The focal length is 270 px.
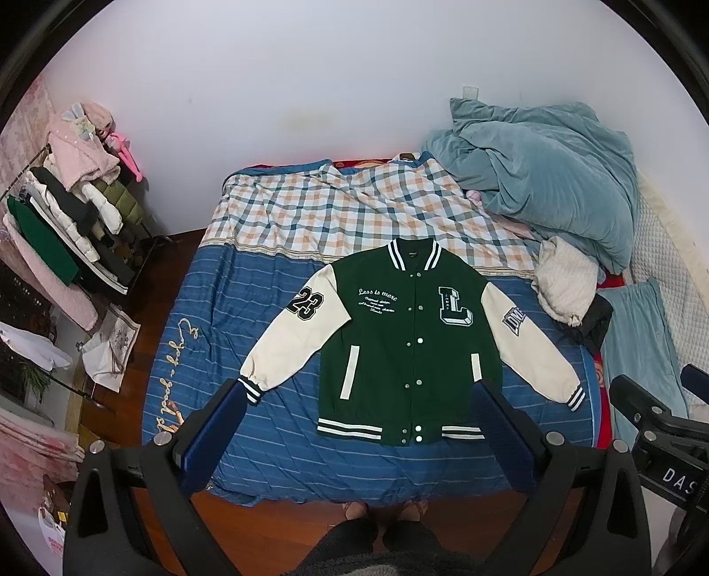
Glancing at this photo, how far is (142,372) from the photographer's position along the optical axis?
1128mm

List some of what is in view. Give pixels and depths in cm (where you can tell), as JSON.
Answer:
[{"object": "clothes rack", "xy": [58, 231]}, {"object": "teal duvet", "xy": [541, 169], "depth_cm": 66.2}, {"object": "blue striped bedspread", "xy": [213, 355], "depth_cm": 72.6}, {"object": "checked sheet", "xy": [337, 213], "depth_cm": 102.9}, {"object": "green varsity jacket", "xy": [408, 341], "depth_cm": 72.4}]

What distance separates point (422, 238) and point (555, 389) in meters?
0.67

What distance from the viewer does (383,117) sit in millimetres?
1061

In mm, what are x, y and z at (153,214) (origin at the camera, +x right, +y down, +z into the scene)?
(-1460, -615, 1481)

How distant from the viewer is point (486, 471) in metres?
0.52

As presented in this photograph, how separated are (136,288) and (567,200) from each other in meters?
2.39

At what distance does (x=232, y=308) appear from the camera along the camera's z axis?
813mm

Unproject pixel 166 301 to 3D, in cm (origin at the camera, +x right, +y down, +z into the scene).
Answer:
(-116.3, 1.1, 136.9)

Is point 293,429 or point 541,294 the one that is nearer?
point 293,429

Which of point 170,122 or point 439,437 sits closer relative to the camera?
point 439,437

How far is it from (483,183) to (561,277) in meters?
0.46

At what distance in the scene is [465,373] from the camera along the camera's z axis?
66.4cm

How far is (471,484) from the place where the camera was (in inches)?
20.03

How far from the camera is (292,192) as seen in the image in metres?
1.12

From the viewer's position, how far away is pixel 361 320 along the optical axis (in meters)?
0.77

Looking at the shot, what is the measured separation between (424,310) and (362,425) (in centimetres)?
36.6

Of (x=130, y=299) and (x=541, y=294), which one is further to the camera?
(x=130, y=299)
